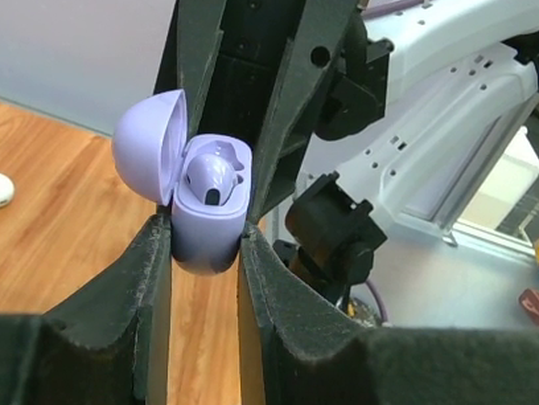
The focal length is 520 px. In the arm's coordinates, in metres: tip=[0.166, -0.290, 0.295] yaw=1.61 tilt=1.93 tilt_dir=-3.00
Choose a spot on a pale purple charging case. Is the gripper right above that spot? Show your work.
Pale purple charging case: pixel (151, 152)
Spot straight below the gripper: (205, 231)
Offset right in the image ≈ -0.021 m
Offset up in the image ≈ -0.004 m
Image right, in the arm's axes = (cos(yaw), sin(yaw)) = (cos(1.61), sin(1.61)) = (-0.039, 0.999)
Image up, in the arm's axes = (-sin(yaw), cos(yaw)) = (-0.999, -0.039)
Move = offset right · image right + offset up · image up = -0.021 · (-0.039, 0.999) + (-0.004) · (-0.999, -0.039) = (0.005, -0.021) m
Target = tip + move = (0.166, -0.290) + (0.005, -0.021) = (0.171, -0.311) m
Length of the move = √(0.005² + (-0.021)²) = 0.022 m
Lined up (within 0.02 m)? 0.022 ≥ 0.02, so no
